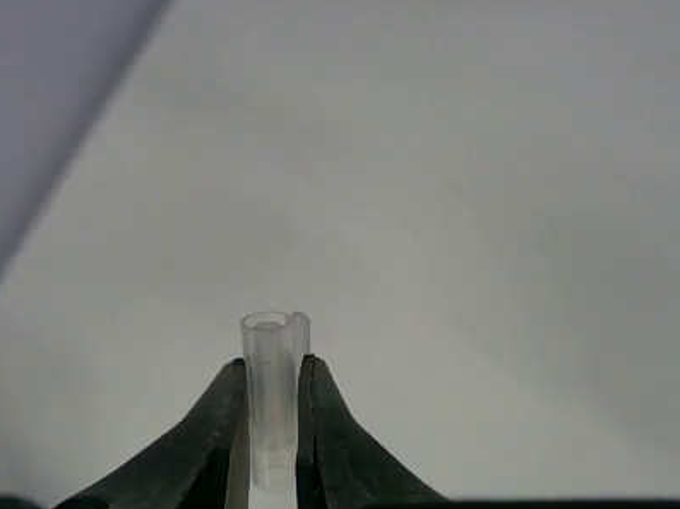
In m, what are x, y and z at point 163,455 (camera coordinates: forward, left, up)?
(0.091, 0.024, -0.028)

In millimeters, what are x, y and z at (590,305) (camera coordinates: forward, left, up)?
(333, -120, -25)

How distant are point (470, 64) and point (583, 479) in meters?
0.257

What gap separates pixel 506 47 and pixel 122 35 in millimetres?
405

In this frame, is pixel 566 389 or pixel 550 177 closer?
pixel 566 389

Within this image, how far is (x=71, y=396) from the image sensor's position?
1.671ft

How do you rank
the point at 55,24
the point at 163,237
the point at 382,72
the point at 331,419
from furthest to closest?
the point at 55,24
the point at 163,237
the point at 382,72
the point at 331,419

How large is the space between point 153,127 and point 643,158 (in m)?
0.406

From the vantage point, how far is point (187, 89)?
0.592 m

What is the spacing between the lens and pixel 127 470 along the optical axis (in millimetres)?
86

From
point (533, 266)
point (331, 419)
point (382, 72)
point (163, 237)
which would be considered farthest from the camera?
point (163, 237)

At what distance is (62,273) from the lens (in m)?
0.582

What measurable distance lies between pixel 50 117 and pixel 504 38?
1.427 ft

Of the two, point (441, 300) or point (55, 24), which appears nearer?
point (441, 300)

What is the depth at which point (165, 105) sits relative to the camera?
60.0 cm

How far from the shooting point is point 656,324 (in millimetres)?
314

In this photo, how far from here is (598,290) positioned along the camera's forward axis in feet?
1.096

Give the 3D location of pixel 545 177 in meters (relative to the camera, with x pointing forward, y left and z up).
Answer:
(0.375, -0.111, 0.041)

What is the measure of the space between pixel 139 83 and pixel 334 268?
33.1 centimetres

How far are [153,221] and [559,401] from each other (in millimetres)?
349

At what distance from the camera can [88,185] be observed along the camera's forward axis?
0.616 metres

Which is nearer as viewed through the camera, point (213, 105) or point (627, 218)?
point (627, 218)

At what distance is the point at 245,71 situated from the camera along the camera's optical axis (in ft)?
1.825
